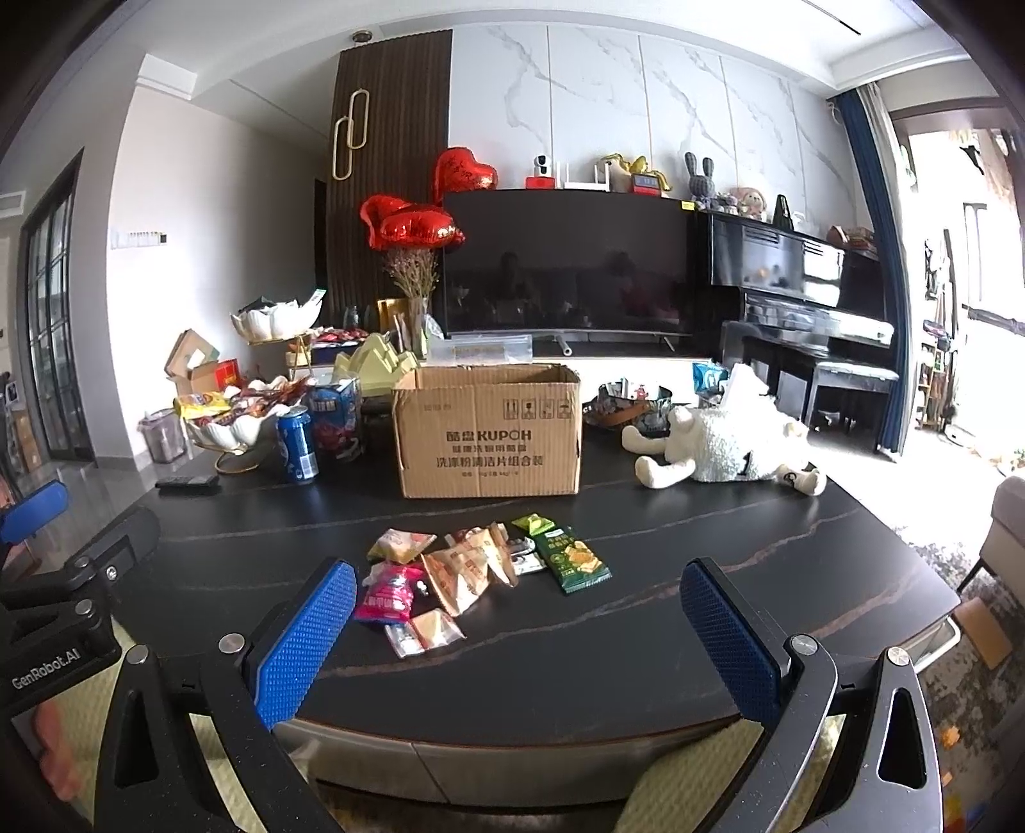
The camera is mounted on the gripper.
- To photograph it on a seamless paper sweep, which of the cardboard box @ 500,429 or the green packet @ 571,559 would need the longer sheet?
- The cardboard box.
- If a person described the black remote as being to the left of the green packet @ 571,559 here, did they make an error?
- No.
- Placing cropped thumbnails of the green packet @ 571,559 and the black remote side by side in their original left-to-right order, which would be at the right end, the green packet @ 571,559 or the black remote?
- The green packet.
